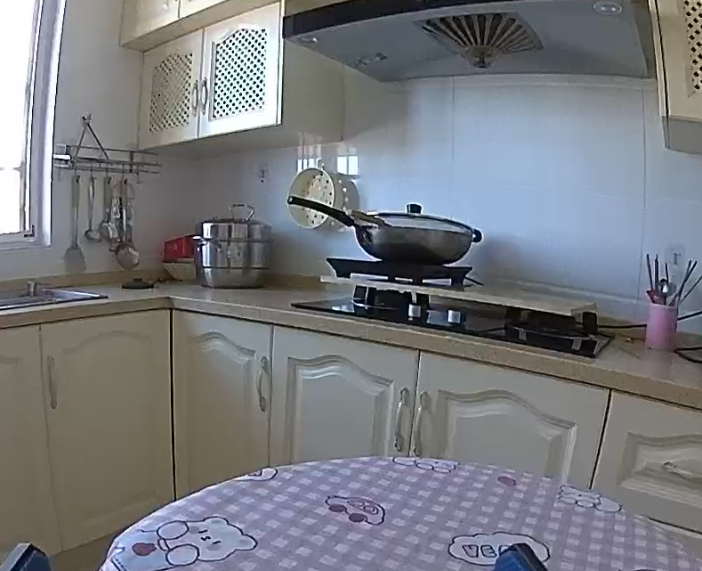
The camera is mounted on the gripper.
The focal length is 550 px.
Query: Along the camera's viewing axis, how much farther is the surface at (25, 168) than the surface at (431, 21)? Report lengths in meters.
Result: About 0.54 metres
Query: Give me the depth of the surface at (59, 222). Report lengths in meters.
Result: About 1.81 metres
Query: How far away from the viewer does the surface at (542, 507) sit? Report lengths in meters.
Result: About 0.53 metres
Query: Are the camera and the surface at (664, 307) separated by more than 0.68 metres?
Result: Yes
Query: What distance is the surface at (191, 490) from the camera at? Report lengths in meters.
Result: About 1.57 metres
